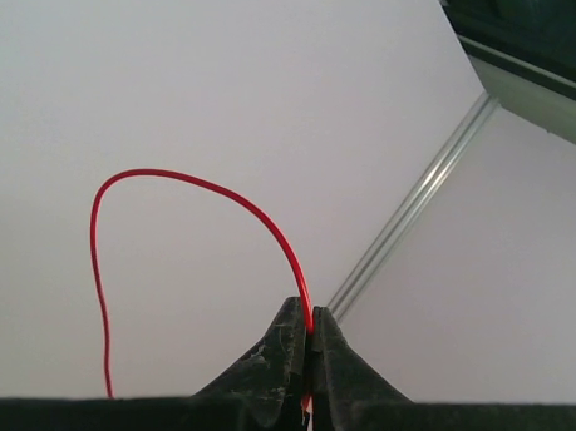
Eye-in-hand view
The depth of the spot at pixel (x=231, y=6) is 522 mm.
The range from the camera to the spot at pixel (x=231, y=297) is 787 mm.
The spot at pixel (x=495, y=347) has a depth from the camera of 837 mm.
